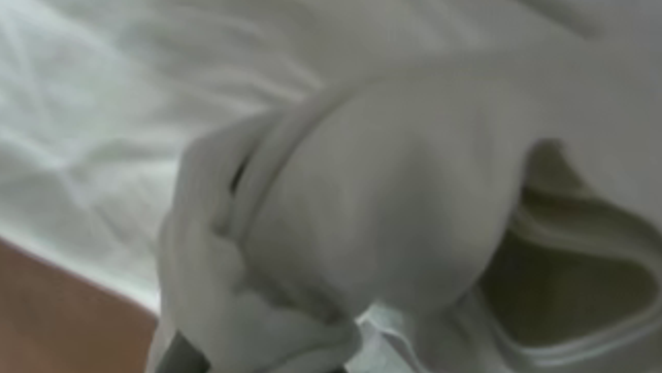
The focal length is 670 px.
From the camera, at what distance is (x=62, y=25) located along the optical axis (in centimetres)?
18.0

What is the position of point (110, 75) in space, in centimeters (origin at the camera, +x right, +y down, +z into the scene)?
(-6.4, -3.2, 18.7)

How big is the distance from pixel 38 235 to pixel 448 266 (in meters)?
0.148

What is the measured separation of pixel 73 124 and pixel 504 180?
0.133m

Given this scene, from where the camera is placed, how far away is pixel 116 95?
0.624 feet

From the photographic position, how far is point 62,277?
21.8 centimetres

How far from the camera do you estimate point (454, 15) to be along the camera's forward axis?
0.170m

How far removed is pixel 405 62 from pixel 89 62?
0.090 metres

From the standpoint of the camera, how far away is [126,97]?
190 millimetres

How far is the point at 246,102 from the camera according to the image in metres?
0.184

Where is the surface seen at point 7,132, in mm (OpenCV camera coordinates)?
(-103, -17, 202)

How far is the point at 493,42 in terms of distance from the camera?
17.2 cm

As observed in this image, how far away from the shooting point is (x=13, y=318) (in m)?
0.227

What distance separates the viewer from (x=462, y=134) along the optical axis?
0.404ft

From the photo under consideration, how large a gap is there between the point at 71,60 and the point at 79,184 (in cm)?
4.1

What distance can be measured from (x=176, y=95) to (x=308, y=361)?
12.3 centimetres

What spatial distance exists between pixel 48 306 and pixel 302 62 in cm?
12.4

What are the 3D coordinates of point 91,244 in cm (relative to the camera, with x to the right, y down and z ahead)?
(-7.7, 1.9, 21.2)
